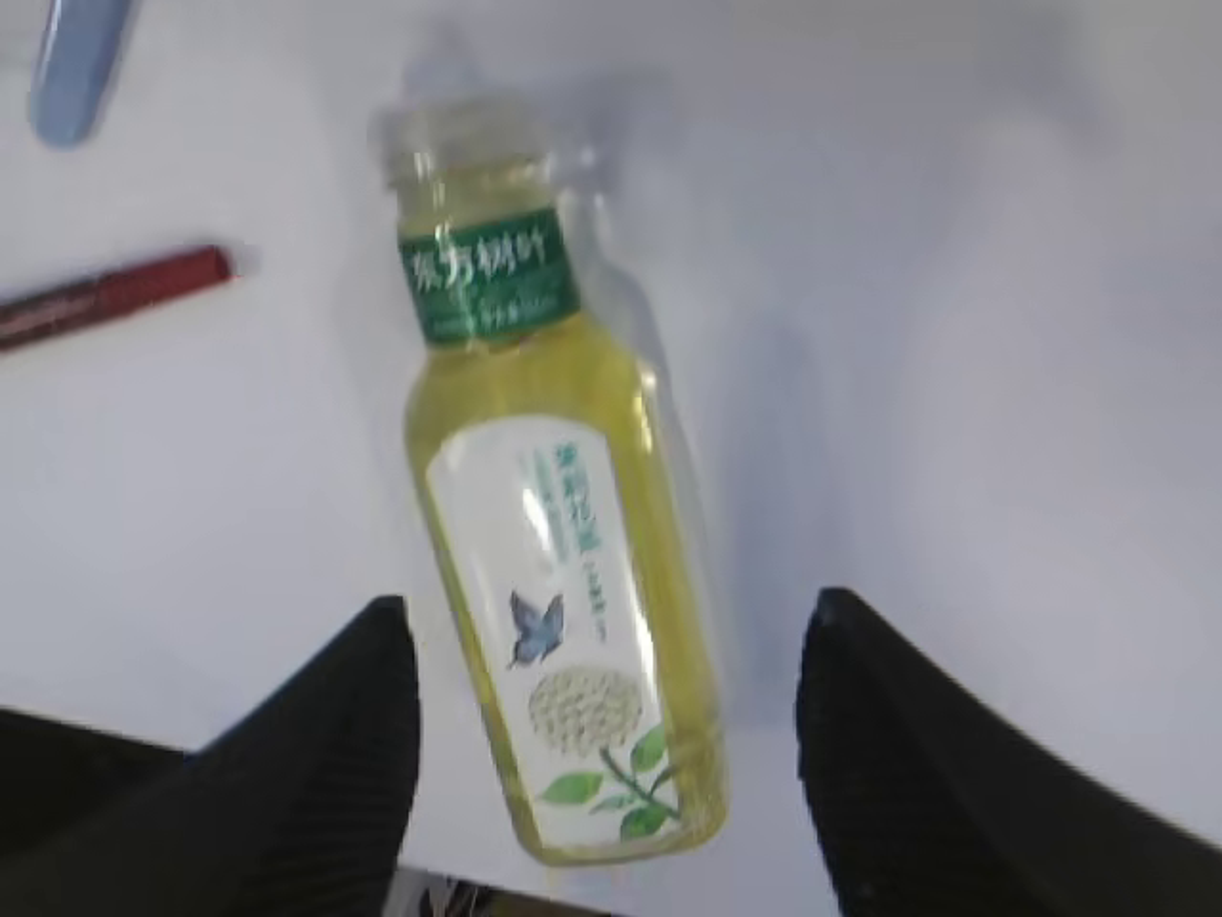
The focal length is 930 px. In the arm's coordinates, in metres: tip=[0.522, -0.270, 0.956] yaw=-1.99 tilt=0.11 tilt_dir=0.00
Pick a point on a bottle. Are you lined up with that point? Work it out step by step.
Bottle: pixel (550, 495)
Going straight down, the gripper lands at: (616, 380)
Offset right in the image ≈ -0.016 m
Offset up in the image ≈ -0.023 m
Image right, in the arm's axes = (cos(yaw), sin(yaw)) = (cos(-1.99), sin(-1.99)) = (-0.407, -0.913)
Image up, in the arm's axes = (-sin(yaw), cos(yaw)) = (0.913, -0.407)
Move = offset right × image right + offset up × image up = -0.016 × (-0.407, -0.913) + (-0.023) × (0.913, -0.407) = (-0.014, 0.024) m
Target = tip + move = (0.522, -0.270) + (-0.014, 0.024) = (0.508, -0.246) m
Length of the move = √((-0.014)² + 0.024²) = 0.028 m
Lined up (within 0.02 m)? 0.028 ≥ 0.02, so no
